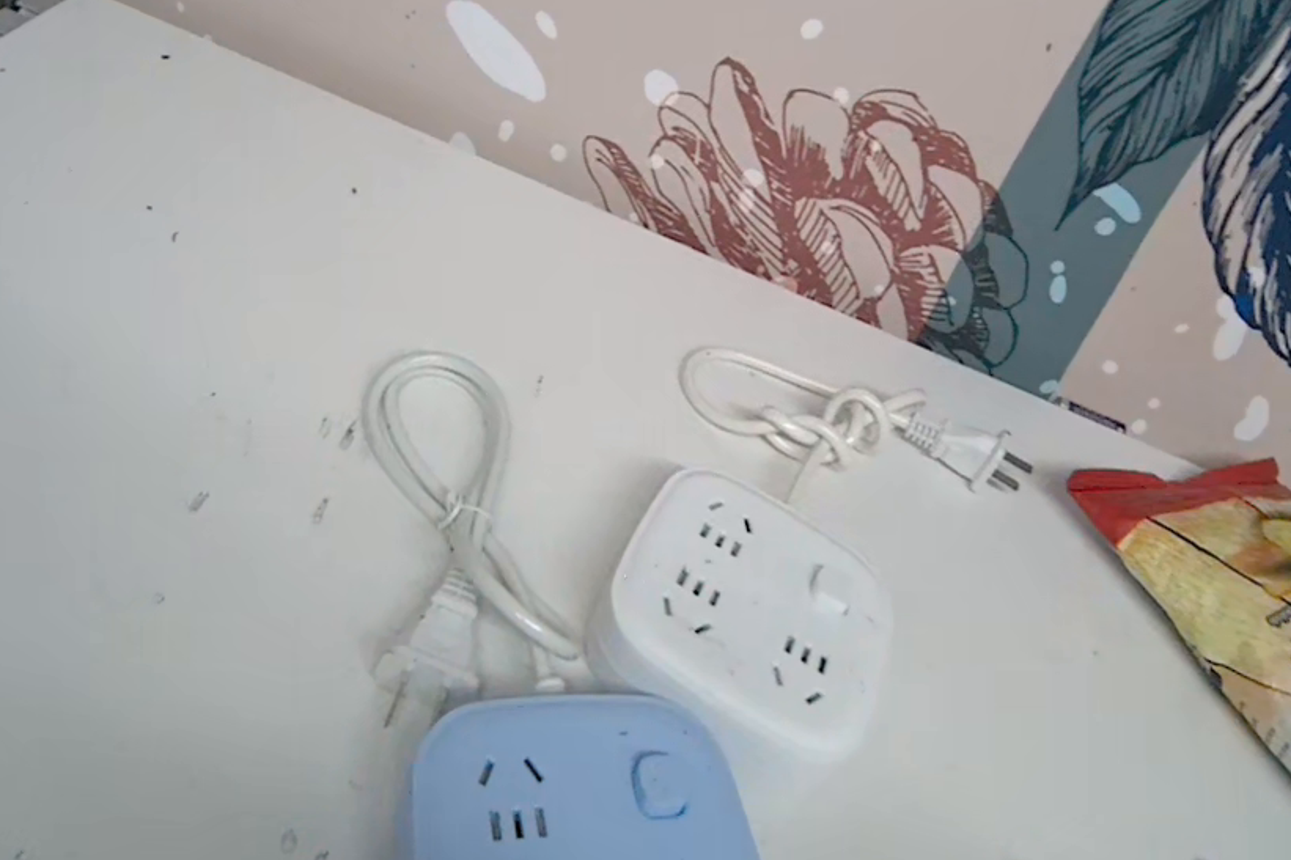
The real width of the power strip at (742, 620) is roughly 3.8 inches.
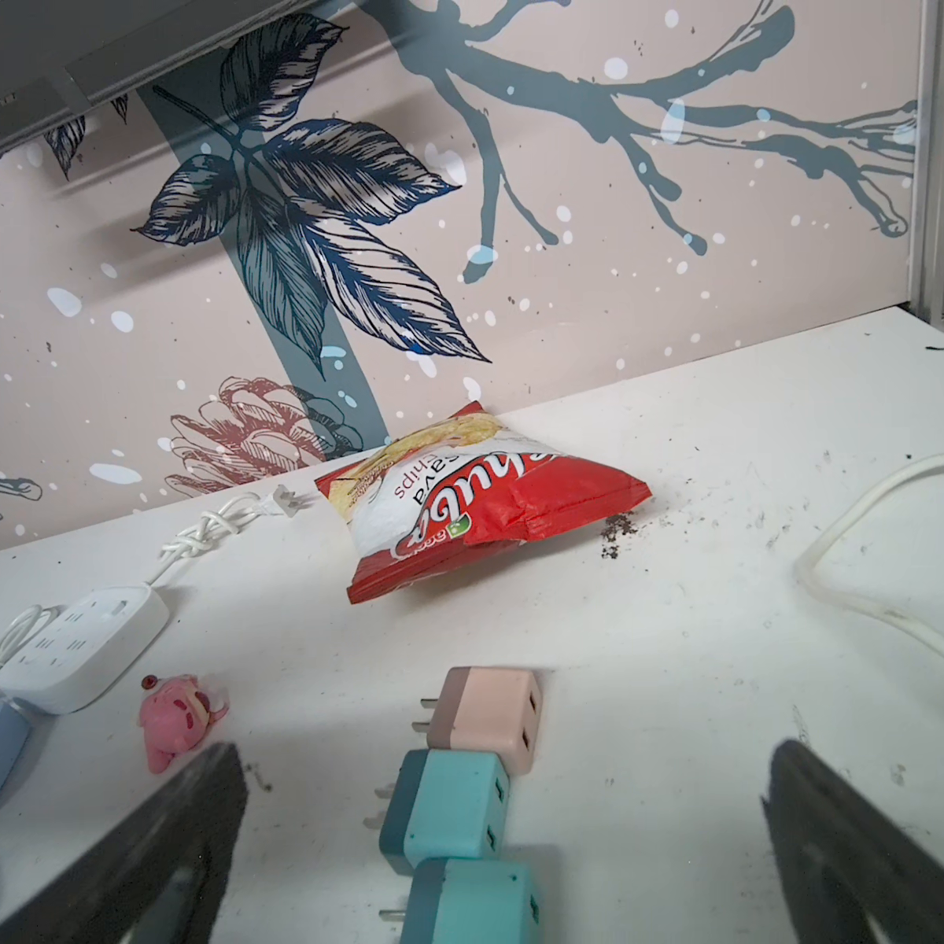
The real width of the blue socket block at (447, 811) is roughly 1.9 inches.
